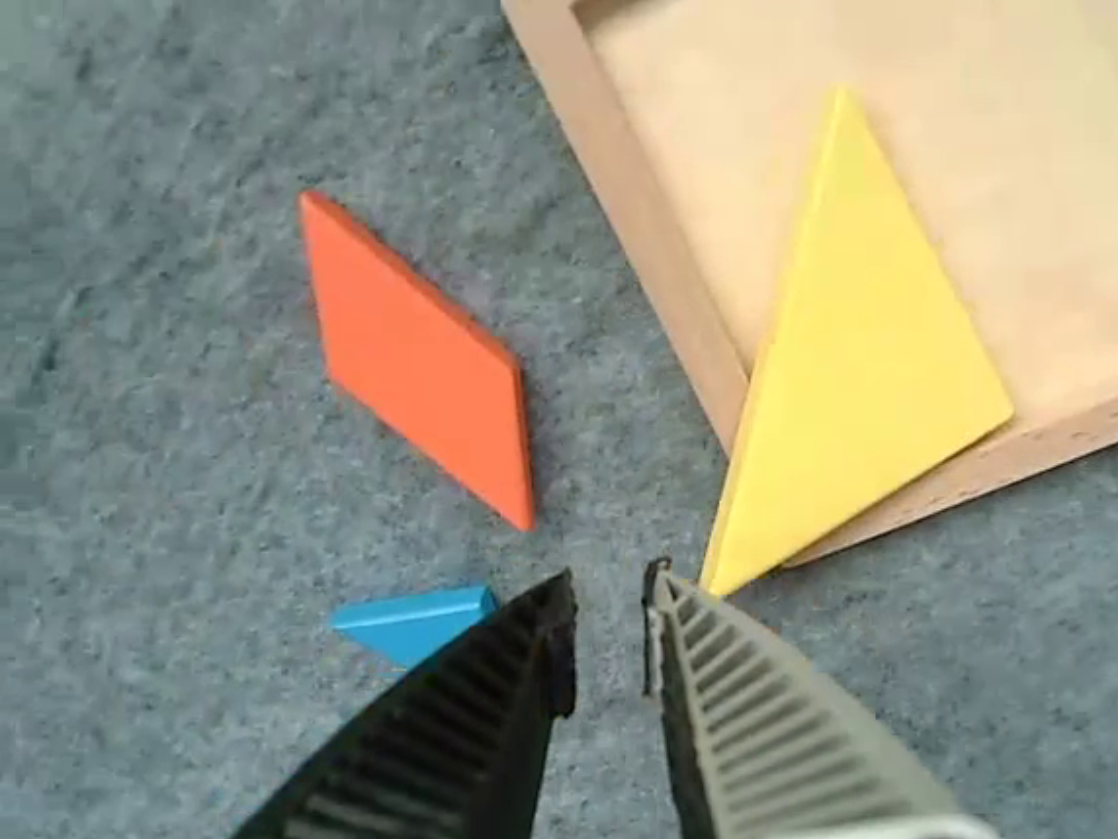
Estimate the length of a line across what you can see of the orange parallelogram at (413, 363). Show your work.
Physical size ≈ 2.6 cm
Edges: (374, 411), (460, 307)
Apparent size = √((460 − 374)² + (411 − 307)²) = 135 px
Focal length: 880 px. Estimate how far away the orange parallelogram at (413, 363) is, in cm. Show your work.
Distance = focal length × physical size / apparent size = 880 × 2.6 / 135 = 16.9 cm
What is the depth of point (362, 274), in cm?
15.8
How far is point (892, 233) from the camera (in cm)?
15.3
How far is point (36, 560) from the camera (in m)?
0.193
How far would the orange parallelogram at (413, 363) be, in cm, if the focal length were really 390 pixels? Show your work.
Distance = focal length × physical size / apparent size = 390 × 2.6 / 135 = 7.5 cm
